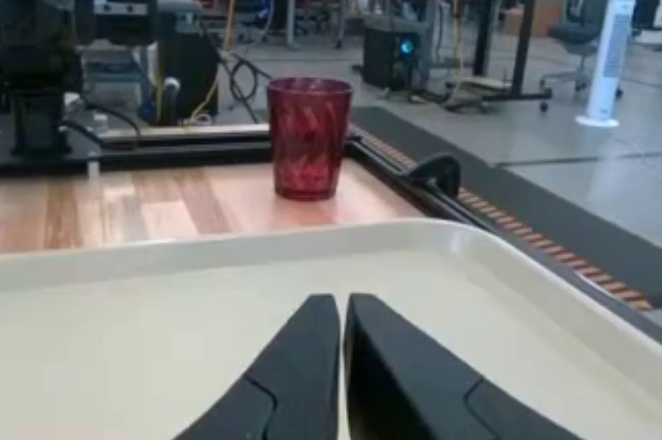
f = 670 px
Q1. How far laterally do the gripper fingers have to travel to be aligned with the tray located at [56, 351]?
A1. 0.145 meters left

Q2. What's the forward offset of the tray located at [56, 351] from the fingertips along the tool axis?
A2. about 0.256 meters

